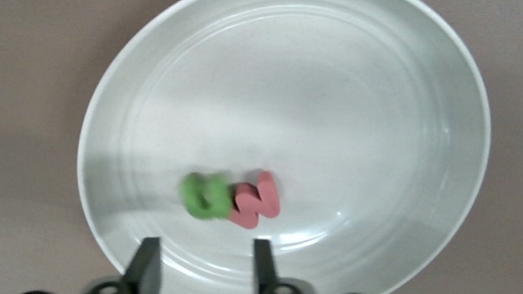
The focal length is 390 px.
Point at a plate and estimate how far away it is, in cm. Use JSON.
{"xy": [314, 76], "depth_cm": 18.5}
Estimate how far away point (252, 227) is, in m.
0.21
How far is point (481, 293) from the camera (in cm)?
26.0
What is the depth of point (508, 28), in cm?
18.8
